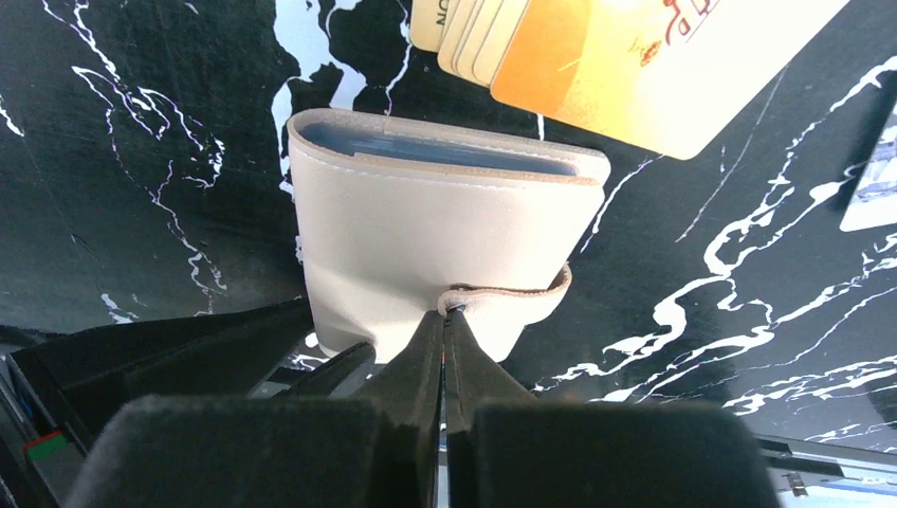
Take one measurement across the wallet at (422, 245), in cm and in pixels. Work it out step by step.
Actual size ≈ 7.5 cm
Edge pixels: (298, 227), (567, 266)
Apparent size = sqrt((567 - 298)^2 + (266 - 227)^2) = 272 px
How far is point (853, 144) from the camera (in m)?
0.114
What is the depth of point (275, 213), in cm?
13.8
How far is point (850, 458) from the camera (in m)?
0.342
